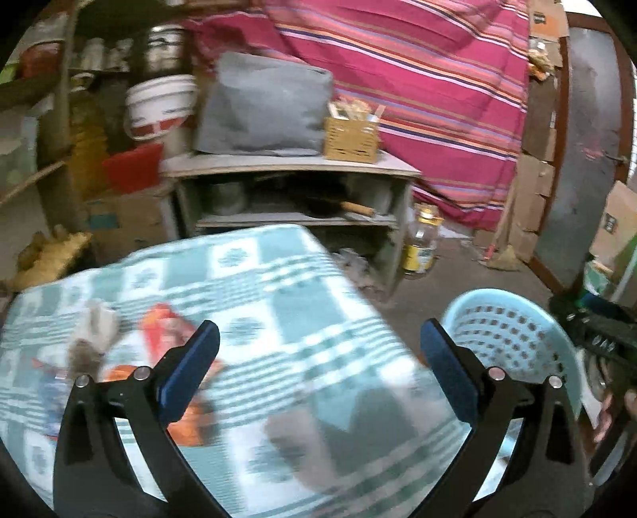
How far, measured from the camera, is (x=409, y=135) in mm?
947

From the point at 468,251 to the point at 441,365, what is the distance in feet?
5.147

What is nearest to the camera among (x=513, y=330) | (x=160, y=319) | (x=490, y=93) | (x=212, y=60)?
(x=160, y=319)

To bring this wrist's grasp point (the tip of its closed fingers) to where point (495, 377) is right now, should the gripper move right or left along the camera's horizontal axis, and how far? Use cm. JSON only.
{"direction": "right", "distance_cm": 5.9}

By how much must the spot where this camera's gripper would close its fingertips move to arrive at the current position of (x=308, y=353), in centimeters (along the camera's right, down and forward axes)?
(-1.0, 6.8, 10.9)

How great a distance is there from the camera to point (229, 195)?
78.1 centimetres

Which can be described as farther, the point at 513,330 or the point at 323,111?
the point at 323,111

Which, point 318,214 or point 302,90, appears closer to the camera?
point 302,90

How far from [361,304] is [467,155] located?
116.1cm

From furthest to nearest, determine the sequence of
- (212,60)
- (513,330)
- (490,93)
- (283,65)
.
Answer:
1. (490,93)
2. (212,60)
3. (283,65)
4. (513,330)

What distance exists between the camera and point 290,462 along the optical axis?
0.144 m

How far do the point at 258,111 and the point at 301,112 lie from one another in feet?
0.427

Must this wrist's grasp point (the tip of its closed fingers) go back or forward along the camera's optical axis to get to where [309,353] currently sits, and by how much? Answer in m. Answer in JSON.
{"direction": "forward", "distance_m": 0.109}

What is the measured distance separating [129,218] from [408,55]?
4.042ft

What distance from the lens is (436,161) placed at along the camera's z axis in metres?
1.029

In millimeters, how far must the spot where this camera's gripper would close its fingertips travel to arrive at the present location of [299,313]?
162

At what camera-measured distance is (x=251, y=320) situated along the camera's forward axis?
27.5 cm

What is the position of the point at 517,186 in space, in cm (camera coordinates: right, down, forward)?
(127.7, -43.0, 114.7)

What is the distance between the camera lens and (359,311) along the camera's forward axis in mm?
288

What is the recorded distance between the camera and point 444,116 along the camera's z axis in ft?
2.961

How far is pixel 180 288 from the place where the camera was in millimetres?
312

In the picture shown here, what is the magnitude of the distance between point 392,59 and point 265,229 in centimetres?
93.7

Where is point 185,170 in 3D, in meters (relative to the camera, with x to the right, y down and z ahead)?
(-0.395, -0.248, 0.626)

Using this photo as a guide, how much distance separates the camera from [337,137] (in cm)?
66.2

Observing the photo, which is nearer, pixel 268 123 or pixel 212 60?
pixel 268 123

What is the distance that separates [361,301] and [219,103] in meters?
0.778

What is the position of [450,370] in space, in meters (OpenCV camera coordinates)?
(0.049, 0.044, 0.075)
